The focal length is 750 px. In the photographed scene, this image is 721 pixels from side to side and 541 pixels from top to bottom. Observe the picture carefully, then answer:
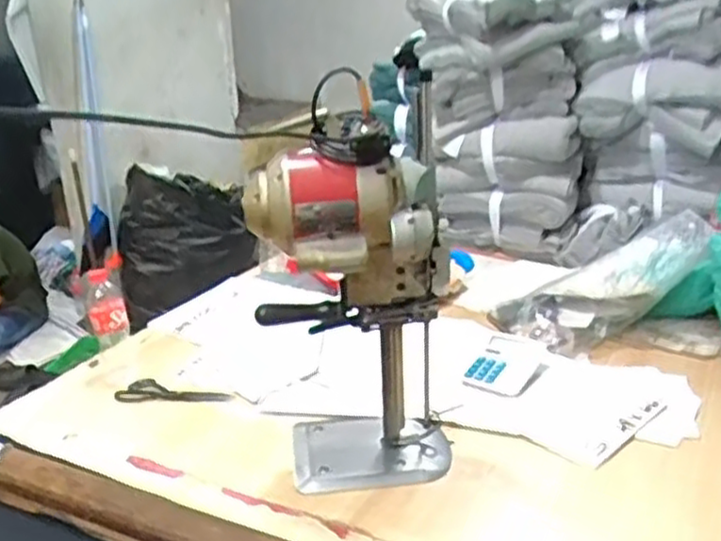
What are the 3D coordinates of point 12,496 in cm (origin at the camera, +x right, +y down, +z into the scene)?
(-48.9, 31.7, 105.0)

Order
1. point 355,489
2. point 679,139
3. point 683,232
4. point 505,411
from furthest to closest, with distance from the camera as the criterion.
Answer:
point 679,139 > point 683,232 > point 505,411 > point 355,489

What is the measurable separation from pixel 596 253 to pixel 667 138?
403 mm

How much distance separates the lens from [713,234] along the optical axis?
1.454 metres

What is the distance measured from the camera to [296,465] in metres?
1.195

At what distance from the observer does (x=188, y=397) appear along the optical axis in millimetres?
1416

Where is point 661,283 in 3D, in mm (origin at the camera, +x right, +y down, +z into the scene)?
(626, 26, 1555)

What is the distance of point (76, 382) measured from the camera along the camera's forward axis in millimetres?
1498

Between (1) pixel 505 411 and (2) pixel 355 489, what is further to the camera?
(1) pixel 505 411

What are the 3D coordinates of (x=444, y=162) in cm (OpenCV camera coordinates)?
(24.2, -31.1, 215.4)

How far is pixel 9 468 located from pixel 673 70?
65.68 inches

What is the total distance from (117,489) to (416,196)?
584mm

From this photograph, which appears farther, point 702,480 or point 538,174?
point 538,174

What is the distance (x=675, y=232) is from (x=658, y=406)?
1.239 feet

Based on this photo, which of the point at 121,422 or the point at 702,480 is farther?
the point at 121,422

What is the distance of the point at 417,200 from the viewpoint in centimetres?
105.3

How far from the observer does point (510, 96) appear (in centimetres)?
213.2

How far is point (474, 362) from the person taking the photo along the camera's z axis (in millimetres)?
1447

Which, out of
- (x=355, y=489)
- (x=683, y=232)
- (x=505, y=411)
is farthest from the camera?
(x=683, y=232)

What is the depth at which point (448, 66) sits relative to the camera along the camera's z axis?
2093 mm

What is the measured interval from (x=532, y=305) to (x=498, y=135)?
0.557m

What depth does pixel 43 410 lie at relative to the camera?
141.8 centimetres

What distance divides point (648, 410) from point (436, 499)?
44.7 centimetres
